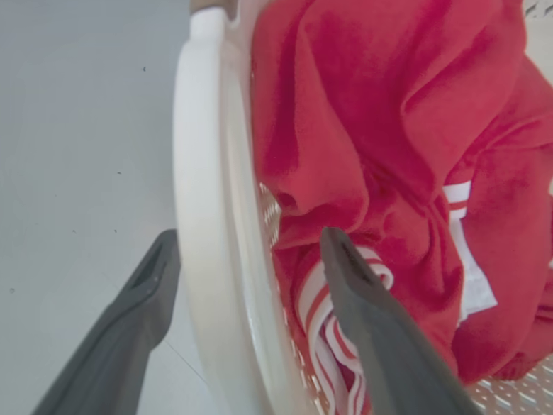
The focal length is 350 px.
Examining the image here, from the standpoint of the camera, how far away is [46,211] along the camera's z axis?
0.222m

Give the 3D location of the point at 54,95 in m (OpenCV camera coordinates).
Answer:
(-0.147, -0.074, 0.215)

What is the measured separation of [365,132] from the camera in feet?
0.425

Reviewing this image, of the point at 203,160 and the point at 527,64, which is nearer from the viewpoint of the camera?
the point at 203,160

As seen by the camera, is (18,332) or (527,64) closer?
(527,64)

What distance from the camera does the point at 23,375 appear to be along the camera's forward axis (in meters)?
0.231

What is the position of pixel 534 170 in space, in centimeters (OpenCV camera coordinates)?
(10.8, -1.6, 14.7)

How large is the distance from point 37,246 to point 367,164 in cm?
21.8

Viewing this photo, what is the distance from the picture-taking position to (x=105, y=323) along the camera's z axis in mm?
71

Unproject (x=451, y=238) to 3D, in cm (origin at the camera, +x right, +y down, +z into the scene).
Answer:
(7.4, 1.3, 15.2)

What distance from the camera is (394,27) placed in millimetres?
113

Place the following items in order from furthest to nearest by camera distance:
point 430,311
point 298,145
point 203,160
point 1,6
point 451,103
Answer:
1. point 1,6
2. point 430,311
3. point 451,103
4. point 298,145
5. point 203,160

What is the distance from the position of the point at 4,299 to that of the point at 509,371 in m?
0.306

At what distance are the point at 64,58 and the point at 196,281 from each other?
0.730 feet

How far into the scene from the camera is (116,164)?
0.220 m

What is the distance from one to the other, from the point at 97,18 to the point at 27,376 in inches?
9.78

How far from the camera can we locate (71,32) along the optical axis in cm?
21.2

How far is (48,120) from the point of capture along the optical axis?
216mm

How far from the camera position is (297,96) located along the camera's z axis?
10.2 cm

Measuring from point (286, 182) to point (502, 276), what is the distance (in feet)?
0.363

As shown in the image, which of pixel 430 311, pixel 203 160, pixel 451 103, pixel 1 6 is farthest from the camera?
pixel 1 6

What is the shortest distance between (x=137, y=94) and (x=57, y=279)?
0.135 meters

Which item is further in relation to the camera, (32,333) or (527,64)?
(32,333)
